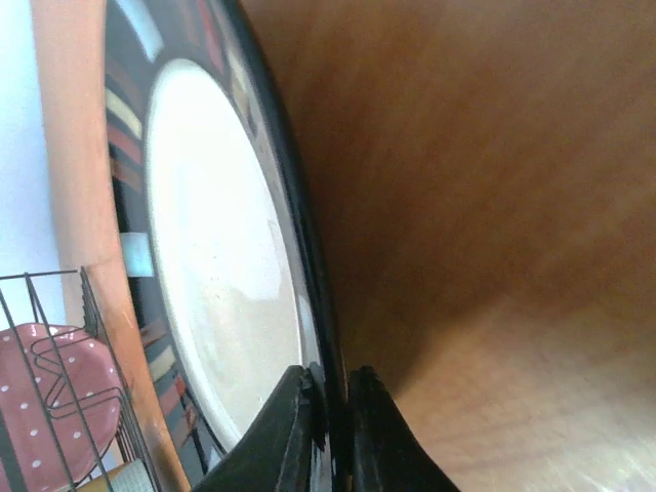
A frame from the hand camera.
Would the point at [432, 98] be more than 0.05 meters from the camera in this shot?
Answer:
Yep.
